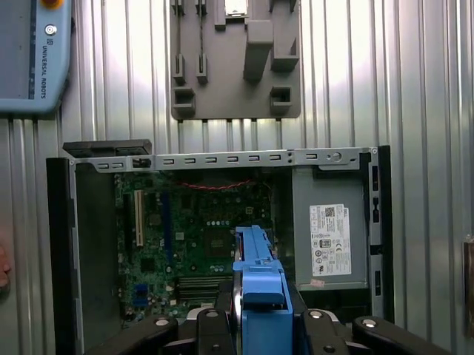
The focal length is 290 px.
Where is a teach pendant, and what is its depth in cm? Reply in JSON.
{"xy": [33, 58], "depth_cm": 43.9}
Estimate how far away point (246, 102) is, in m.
0.468
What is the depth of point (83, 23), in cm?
46.9
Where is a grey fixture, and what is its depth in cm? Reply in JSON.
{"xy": [237, 66], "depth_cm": 46.7}
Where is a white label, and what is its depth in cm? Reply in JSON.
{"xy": [329, 237], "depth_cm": 31.8}
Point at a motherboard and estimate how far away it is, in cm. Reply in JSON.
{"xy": [186, 237], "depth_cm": 46.0}
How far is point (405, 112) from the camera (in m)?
0.474
